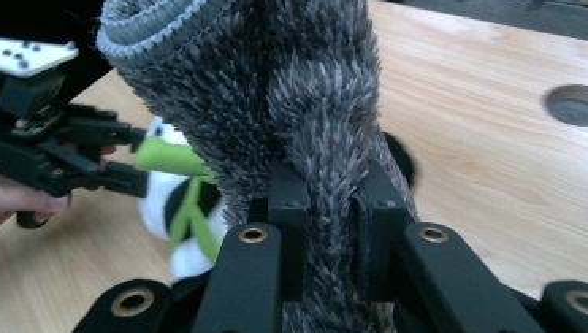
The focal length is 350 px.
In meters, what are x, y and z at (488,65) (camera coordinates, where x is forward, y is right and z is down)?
(0.340, 0.195, -0.100)

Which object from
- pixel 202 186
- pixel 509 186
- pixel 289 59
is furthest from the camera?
pixel 509 186

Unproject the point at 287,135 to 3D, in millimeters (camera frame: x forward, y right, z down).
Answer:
(90, -2, -8)

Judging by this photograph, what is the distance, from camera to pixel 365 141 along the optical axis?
88 mm

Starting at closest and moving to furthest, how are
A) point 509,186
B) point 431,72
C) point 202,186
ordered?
point 202,186 → point 509,186 → point 431,72

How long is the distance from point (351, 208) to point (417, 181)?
0.222m

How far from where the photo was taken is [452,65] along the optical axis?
13.88 inches

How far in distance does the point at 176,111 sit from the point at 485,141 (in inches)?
11.07

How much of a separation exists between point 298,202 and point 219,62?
3.7cm

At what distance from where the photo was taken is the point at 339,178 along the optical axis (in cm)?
8.4

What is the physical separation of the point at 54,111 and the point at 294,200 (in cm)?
28.1

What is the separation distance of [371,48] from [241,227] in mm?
53

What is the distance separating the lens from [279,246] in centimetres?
6.7

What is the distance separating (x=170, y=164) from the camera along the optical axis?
0.633 feet

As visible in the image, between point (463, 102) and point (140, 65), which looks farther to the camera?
point (463, 102)

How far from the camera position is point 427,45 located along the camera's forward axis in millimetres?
381

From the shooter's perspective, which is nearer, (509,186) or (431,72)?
(509,186)

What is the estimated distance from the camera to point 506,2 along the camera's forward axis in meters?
1.364

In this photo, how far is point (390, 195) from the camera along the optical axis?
8.0 centimetres

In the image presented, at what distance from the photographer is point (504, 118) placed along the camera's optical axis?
0.300m

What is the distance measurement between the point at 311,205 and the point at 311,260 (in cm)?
1.4

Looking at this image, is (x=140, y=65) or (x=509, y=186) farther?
(x=509, y=186)

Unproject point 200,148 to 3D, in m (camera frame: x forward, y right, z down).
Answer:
(0.095, -0.026, -0.005)
